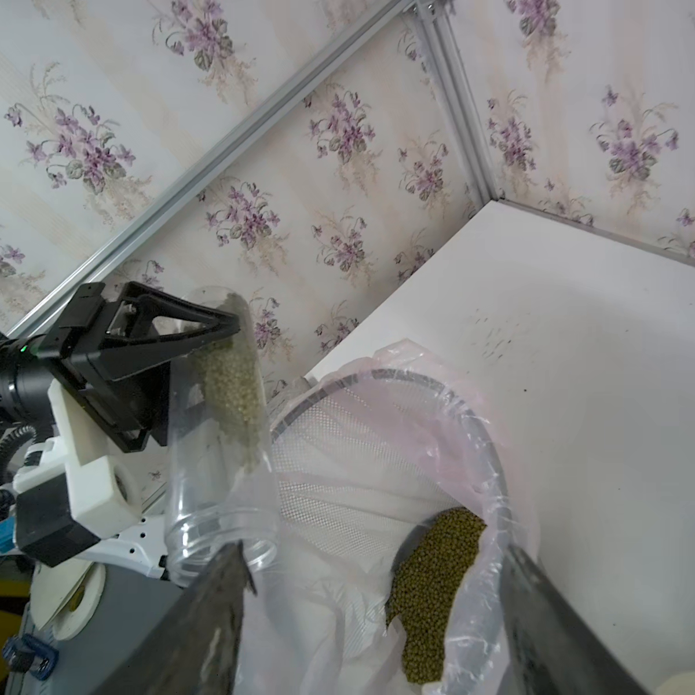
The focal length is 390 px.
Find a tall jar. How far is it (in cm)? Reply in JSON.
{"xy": [223, 508], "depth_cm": 19.7}
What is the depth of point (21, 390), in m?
0.235
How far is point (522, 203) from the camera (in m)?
0.808
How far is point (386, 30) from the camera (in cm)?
63.5
